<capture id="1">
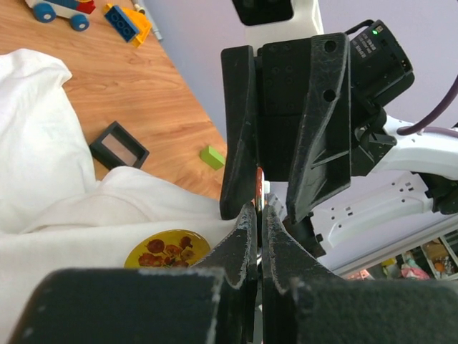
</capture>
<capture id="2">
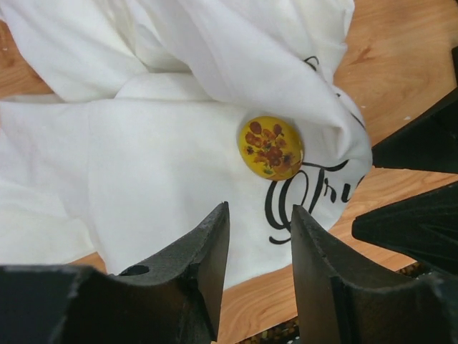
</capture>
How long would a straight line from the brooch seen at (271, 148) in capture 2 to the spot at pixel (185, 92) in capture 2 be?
In the real scene, the brooch seen at (271, 148) in capture 2 and the spot at pixel (185, 92) in capture 2 are separated by 6.9cm, point to point.
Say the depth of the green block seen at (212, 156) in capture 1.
Measured from the camera, the green block seen at (212, 156) in capture 1 is 66.3cm away.
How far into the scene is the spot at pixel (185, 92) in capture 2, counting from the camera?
The spot at pixel (185, 92) in capture 2 is at a depth of 20.8cm.
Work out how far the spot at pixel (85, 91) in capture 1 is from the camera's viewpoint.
The spot at pixel (85, 91) in capture 1 appears at a camera distance of 49.5cm.
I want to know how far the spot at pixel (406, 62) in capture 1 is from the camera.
From where the picture was taken, the spot at pixel (406, 62) in capture 1 is about 24.8cm away.
